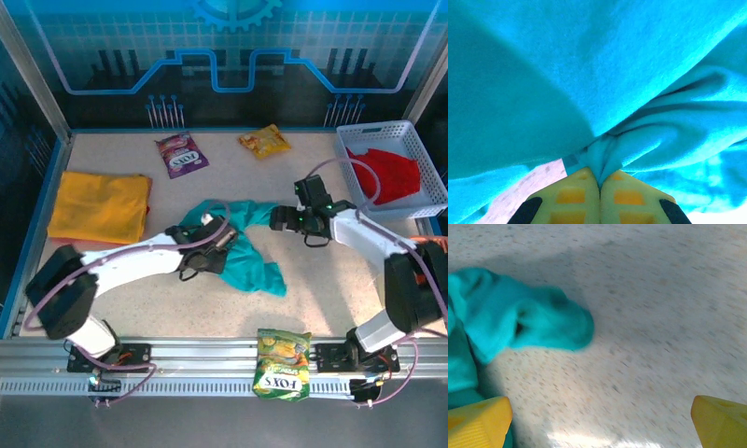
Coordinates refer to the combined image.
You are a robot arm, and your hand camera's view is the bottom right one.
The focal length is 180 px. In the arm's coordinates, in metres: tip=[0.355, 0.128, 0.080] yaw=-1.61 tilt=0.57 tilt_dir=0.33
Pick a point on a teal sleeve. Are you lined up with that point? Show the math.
Teal sleeve: at (527, 322)
Going straight down, the gripper lands at: (617, 382)
Gap right in the picture ≈ -0.069 m
Gap up in the picture ≈ 0.051 m
Picture right, in the arm's axes = (cos(yaw), sin(yaw)) = (cos(-1.61), sin(-1.61)) = (-0.039, -0.999)
Picture up, in the arm's axes = (-sin(yaw), cos(yaw)) = (0.999, -0.039)
Move = gap right * picture right + gap up * picture up = -0.069 * (-0.039, -0.999) + 0.051 * (0.999, -0.039) = (0.054, 0.067) m
Goal = tip + move = (0.355, 0.128) + (0.054, 0.067) = (0.409, 0.195) m
Distance to move = sqrt(0.054^2 + 0.067^2) = 0.086 m
Lined up (within 0.02 m)? 0.086 >= 0.02, so no
